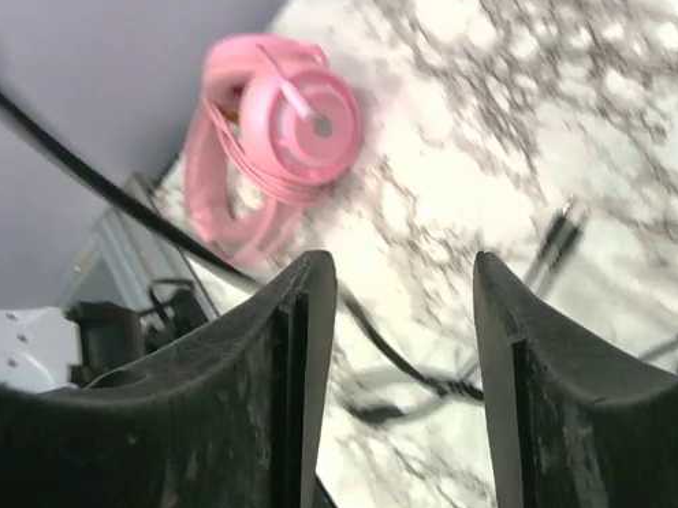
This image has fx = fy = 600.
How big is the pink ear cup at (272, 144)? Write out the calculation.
Actual span ≈ 19.5 cm
Opposite edges: (242, 264), (298, 43)
Apparent span = √((298 − 242)² + (264 − 43)²) = 228 px
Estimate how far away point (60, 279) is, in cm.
72.8
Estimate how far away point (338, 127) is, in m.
0.493
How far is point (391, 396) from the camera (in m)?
0.441
